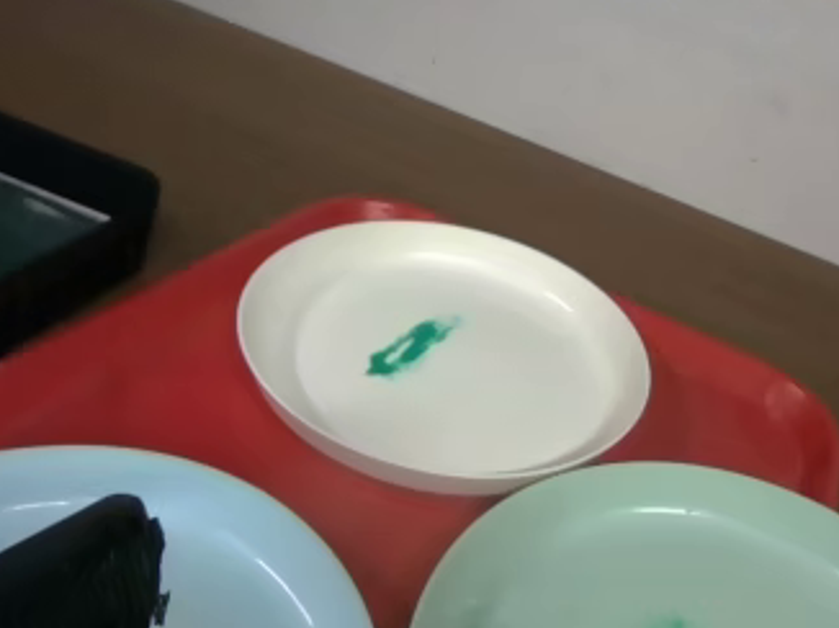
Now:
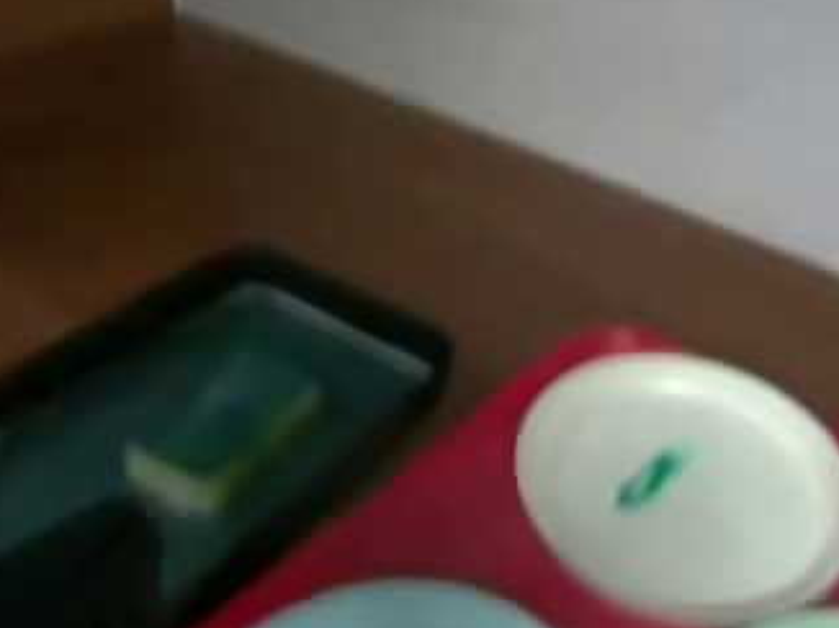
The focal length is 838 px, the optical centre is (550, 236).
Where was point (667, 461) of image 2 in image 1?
[431, 330]
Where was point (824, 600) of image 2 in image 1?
[611, 457]
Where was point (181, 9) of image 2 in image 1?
out of view
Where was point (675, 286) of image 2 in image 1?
[442, 174]
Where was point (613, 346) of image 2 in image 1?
[368, 213]
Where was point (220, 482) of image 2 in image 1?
out of view
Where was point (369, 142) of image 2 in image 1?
[72, 14]
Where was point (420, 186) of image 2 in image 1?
[137, 60]
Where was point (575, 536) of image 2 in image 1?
[313, 402]
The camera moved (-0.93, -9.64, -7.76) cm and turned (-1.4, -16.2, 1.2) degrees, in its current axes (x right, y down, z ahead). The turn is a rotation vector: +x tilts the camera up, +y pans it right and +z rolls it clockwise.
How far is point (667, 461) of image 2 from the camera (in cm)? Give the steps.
In image 1: (431, 330)
Lens distortion: small
Corrected for the turn = (431, 330) rotated by (1.4, 16.2, -1.2) degrees = (671, 309)
Parallax in y = 309 − 461 = -152 px
Pixels from centre = 309 − 236 = 73 px
Depth = (focal length × move down − pixels from centre × move ahead) ÷ parallax = (838 × (-9.64) − 73 × (-7.76)) ÷ (-152) = (-8078.32 − (-566.48)) ÷ (-152) = -7511.84 ÷ (-152) = 49.4 cm
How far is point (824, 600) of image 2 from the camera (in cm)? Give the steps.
In image 1: (611, 457)
Lens distortion: small
Corrected for the turn = (611, 457) rotated by (1.4, 16.2, -1.2) degrees = (865, 445)
Parallax in y = 445 − 600 = -155 px
Pixels from centre = 445 − 236 = 209 px
Depth = (focal length × move down − pixels from centre × move ahead) ÷ parallax = (838 × (-9.64) − 209 × (-7.76)) ÷ (-155) = (-8078.32 − (-1621.84)) ÷ (-155) = -6456.48 ÷ (-155) = 41.7 cm
